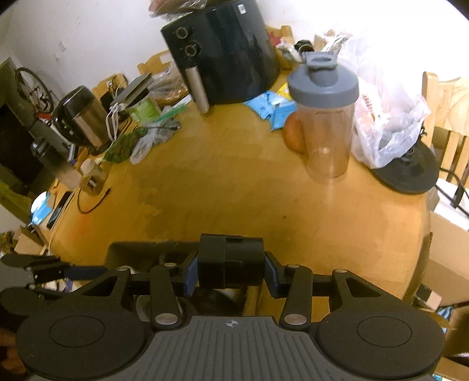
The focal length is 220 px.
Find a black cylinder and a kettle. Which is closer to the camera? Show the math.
Black cylinder: at (230, 261), depth ≈ 11.5 cm
Kettle: at (80, 115), depth ≈ 59.4 cm
Compare the depths: 11.5 < 59.4
Closer: black cylinder
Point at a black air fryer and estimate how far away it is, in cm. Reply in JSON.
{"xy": [223, 53], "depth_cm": 44.5}
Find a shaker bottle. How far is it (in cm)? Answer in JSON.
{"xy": [323, 88], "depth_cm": 19.7}
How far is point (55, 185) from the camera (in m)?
0.744
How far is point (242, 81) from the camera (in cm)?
51.0
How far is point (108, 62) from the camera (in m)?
1.042
